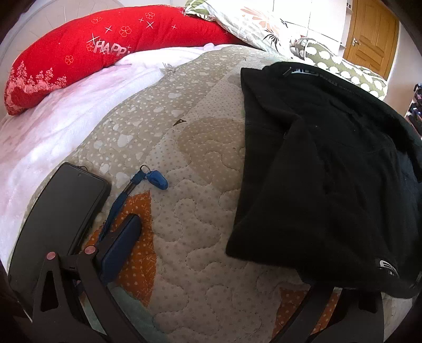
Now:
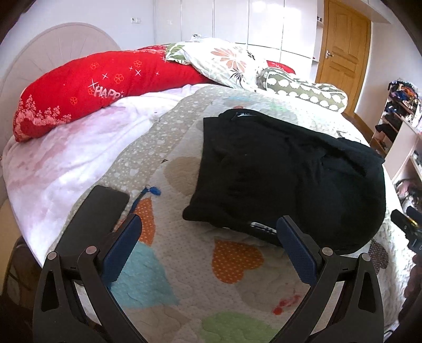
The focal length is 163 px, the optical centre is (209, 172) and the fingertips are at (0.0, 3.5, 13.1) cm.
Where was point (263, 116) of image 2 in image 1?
[327, 77]
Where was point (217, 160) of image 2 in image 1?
[277, 129]
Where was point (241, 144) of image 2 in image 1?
[303, 110]
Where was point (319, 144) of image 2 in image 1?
[384, 131]
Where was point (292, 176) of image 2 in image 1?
[372, 171]
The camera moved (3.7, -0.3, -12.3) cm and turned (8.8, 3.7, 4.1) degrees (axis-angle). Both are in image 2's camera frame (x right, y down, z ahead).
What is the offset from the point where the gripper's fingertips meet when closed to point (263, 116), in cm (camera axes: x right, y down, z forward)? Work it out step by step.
In image 1: (327, 77)
Lens distortion: too large to triangulate
Estimated depth ~ 31.4 cm
Right of the camera ~ 11.4 cm
Down from the camera ~ -11.7 cm
From the fingertips = (right, down, depth) - fingertips = (11.4, -11.7, 31.4) - (0.0, 3.5, 13.1) = (11.4, -15.2, 18.3) cm
Between the fingers? no
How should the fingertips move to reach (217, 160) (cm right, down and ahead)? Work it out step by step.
In image 1: (277, 129)
Lens distortion: small
Corrected for the turn = (277, 129) rotated by (-8.8, -3.7, -4.1) degrees = (261, 152)
Disparity in x = 261 - 217 = 44 px
Pixels from centre = 261 - 209 = 52 px
Depth = (focal length * move right - pixels from centre * move ahead) / disparity = (163 * 3.7 - 52 * (-12.3)) / 44 = (603.1 - (-639.6)) / 44 = 1242.7 / 44 = 28.2 cm
Right of the camera = (x - centre x) * depth / focal length = (217 - 209) * 28.2 / 163 = 1.4 cm
Down from the camera = (y - centre y) * depth / focal length = (160 - 172) * 28.2 / 163 = -2.1 cm
From the fingertips = (right, down, depth) - fingertips = (1.4, -2.1, 28.2) - (0.0, 3.5, 13.1) = (1.4, -5.6, 15.1) cm
Between the fingers? no
